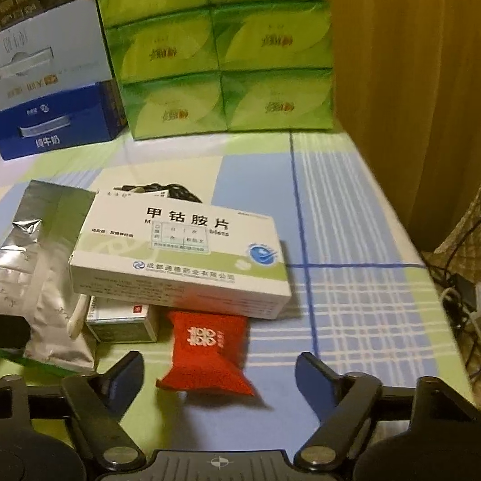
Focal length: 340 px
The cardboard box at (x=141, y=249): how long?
My estimate is 4.7 inches.

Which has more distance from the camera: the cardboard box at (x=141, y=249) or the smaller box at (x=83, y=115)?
The smaller box is further.

